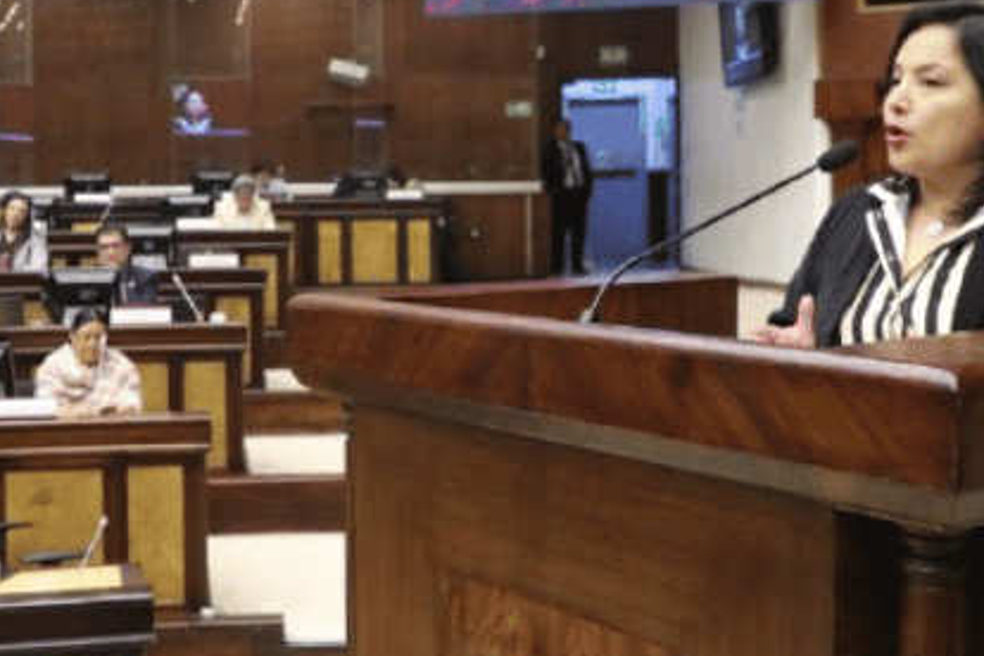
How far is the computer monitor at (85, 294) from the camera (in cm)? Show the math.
Edge pixels: (45, 291), (118, 291)
Physical span across the line of sight ≈ 30.2 cm
Span in the image = 118 - 45 = 73 px
Focal length ≈ 1560 px
Distance = focal length * physical span / span in the image = 1560 * 30.2 / 73 = 645.4 cm
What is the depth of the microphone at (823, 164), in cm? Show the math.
Edge pixels: (578, 319), (861, 143)
Physical span across the line of sight ≈ 32.4 cm
Span in the image = sqrt((861 - 578)^2 + (319 - 143)^2) = 333 px
Distance = focal length * physical span / span in the image = 1560 * 32.4 / 333 = 151.8 cm
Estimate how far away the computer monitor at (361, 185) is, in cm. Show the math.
Edge pixels: (334, 185), (388, 186)
Physical span across the line of sight ≈ 36.9 cm
Span in the image = sqrt((388 - 334)^2 + (186 - 185)^2) = 54 px
Distance = focal length * physical span / span in the image = 1560 * 36.9 / 54 = 1066.0 cm
